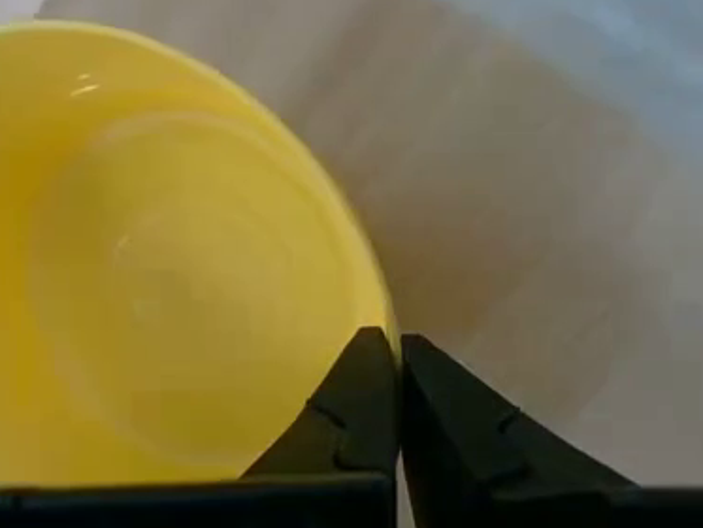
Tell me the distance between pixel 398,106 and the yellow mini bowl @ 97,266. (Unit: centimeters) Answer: approx 17.3 cm
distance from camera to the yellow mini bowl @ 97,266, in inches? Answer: It's 6.1 in away.
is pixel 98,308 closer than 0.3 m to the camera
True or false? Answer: true
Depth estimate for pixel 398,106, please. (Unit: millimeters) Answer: I'd estimate 284 mm.
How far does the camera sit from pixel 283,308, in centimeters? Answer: 14.2 cm, roughly.
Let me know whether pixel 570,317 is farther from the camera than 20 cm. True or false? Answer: true
